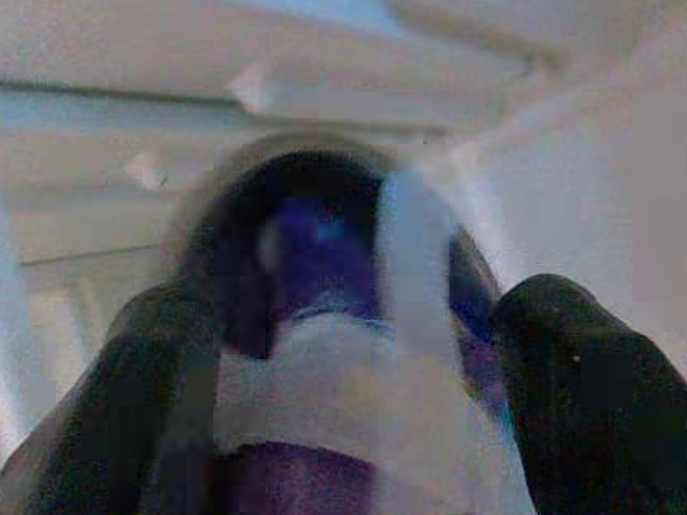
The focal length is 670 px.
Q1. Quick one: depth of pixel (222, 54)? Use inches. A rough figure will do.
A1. Its depth is about 5 in.

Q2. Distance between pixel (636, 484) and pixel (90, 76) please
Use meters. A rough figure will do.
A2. ~0.12 m

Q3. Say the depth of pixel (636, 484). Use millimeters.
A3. Roughly 62 mm.

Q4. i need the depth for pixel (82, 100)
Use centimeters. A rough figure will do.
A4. It's about 14 cm away.

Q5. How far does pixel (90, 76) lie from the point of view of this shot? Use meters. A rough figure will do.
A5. I'd say 0.13 m.

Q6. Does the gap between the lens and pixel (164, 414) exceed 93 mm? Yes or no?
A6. no

